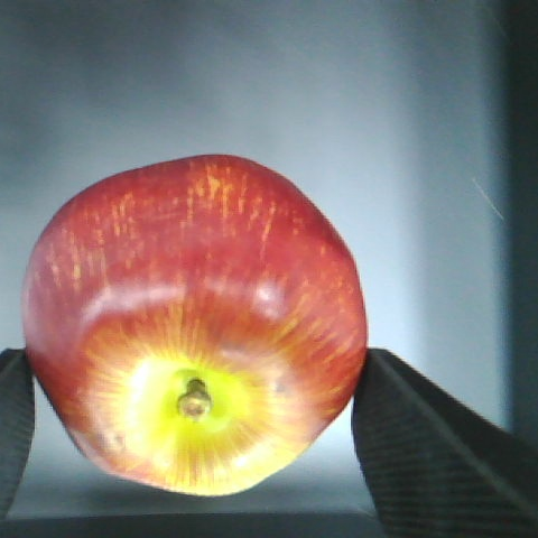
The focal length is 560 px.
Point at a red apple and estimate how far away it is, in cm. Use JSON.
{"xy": [194, 316], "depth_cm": 9.9}
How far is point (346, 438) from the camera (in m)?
0.306
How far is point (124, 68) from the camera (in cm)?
29.6
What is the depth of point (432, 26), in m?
0.287
